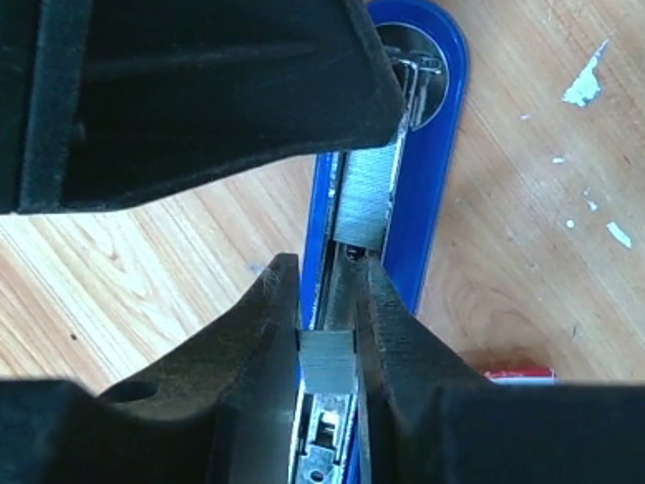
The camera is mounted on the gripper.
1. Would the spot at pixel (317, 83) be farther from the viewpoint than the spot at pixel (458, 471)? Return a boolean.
true
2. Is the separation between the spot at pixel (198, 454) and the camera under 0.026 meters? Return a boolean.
false
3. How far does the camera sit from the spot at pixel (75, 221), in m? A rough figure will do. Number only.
0.21
